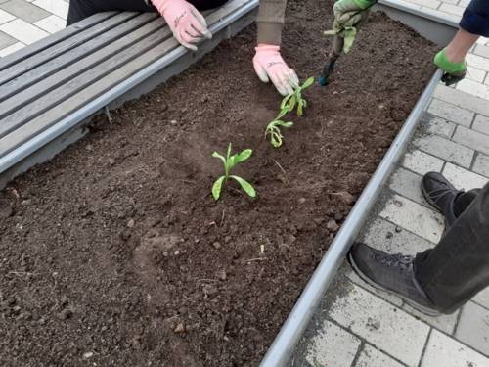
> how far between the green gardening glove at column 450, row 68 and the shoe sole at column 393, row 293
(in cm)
75 cm.
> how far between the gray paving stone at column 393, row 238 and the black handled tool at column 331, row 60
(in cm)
55 cm.
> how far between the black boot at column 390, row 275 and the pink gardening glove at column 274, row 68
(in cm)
68 cm.
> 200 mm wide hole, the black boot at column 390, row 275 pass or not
Yes.
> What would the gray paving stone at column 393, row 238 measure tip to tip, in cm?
19 cm.
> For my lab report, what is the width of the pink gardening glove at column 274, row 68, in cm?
9 cm.
